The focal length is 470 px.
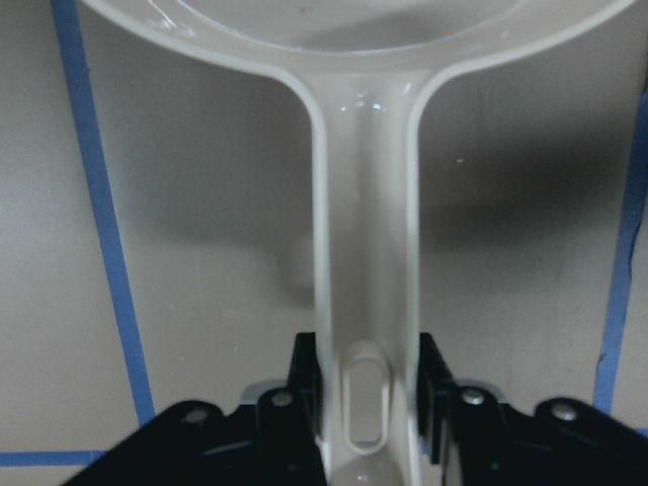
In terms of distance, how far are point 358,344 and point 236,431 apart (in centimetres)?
5.5

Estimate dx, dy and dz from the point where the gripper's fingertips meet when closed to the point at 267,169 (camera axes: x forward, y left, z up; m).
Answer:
(0.046, 0.039, 0.070)

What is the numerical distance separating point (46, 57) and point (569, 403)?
22.0cm

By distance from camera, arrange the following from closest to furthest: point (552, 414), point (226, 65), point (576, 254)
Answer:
point (552, 414)
point (226, 65)
point (576, 254)

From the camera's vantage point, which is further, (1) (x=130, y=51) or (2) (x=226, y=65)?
(1) (x=130, y=51)

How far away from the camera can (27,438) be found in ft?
0.818

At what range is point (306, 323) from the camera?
22.9 cm

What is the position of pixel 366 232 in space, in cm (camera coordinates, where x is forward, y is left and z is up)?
(15.2, -1.1, 0.3)

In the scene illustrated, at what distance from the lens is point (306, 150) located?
0.664 feet

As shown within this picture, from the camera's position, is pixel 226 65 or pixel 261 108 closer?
pixel 226 65

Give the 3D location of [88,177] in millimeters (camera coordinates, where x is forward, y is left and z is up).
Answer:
(207, 106, 28)

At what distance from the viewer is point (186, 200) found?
21.0 centimetres

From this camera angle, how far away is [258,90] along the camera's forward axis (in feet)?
0.640

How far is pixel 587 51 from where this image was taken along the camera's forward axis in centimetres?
19.1

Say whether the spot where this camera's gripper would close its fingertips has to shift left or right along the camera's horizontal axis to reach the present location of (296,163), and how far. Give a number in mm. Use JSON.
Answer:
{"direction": "left", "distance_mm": 27}

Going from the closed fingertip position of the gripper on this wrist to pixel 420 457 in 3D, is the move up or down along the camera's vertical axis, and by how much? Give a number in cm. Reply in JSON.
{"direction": "down", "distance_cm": 2.5}

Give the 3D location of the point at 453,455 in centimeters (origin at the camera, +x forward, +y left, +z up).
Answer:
(9.4, -2.4, -4.3)

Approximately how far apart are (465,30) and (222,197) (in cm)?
12.0

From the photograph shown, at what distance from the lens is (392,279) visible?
146 mm

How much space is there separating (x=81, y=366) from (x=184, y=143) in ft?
0.413

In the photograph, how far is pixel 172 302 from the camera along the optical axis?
0.225m

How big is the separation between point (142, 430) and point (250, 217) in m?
0.125

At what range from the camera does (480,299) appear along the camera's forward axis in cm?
22.4

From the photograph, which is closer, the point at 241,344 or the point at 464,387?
the point at 464,387

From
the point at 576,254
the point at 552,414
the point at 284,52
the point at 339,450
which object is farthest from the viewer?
the point at 576,254

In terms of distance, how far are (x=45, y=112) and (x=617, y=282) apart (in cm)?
26.6

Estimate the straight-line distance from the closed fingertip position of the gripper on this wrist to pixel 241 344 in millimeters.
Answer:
93
